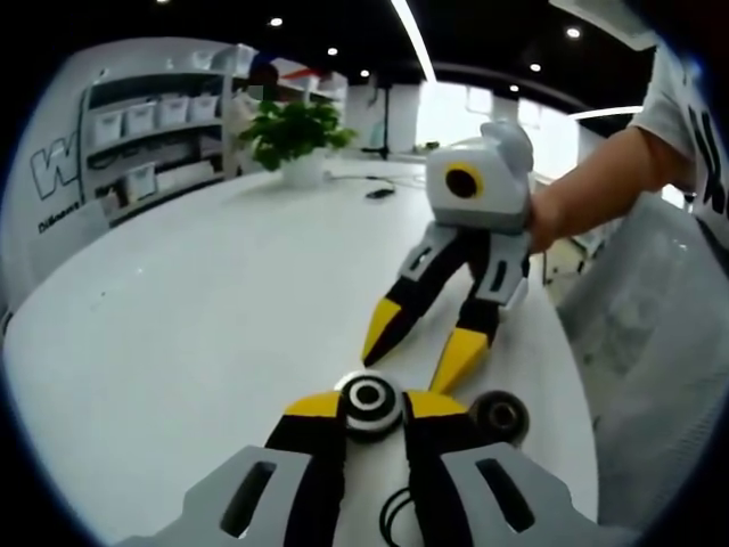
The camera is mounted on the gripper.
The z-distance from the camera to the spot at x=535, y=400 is 0.130 meters.
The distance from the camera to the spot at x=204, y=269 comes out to 0.264 meters.
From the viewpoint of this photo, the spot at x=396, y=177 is 0.926 meters away.
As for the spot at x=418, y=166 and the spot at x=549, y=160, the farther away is the spot at x=549, y=160.
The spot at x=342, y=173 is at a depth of 0.940 meters.
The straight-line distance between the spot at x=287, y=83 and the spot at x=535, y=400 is 3.564 meters.
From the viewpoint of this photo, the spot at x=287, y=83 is 2.242 meters away.
